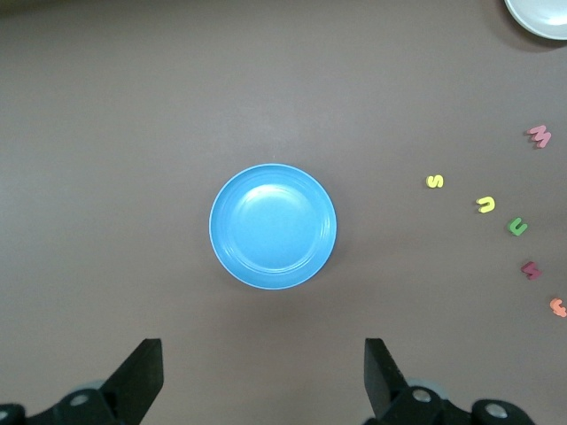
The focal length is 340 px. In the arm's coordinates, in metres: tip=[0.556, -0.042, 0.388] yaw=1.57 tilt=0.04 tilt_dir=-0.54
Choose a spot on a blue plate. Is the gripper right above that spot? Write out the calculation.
Blue plate: pixel (272, 221)
Where the gripper would land: (284, 226)
Error right in the image: about -0.019 m
Error up in the image: about 0.007 m
Image right, in the arm's axes = (cos(yaw), sin(yaw)) = (cos(1.57), sin(1.57)) = (0.001, 1.000)
Image up, in the arm's axes = (-sin(yaw), cos(yaw)) = (-1.000, 0.001)
Move = error right * image right + error up * image up = -0.019 * (0.001, 1.000) + 0.007 * (-1.000, 0.001) = (-0.007, -0.019) m
New position = tip + move = (0.556, -0.042) + (-0.007, -0.019) = (0.549, -0.061) m
Distance to move = sqrt((-0.007)^2 + (-0.019)^2) = 0.02025 m
Lined up (within 0.02 m)? 0.02025 >= 0.02, so no
